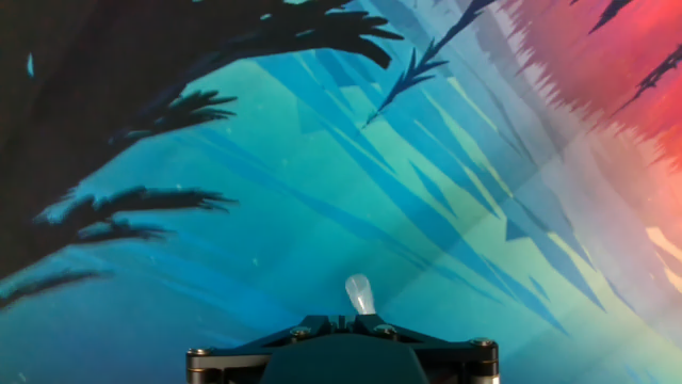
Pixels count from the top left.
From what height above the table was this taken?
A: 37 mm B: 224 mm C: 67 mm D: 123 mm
B: 224 mm
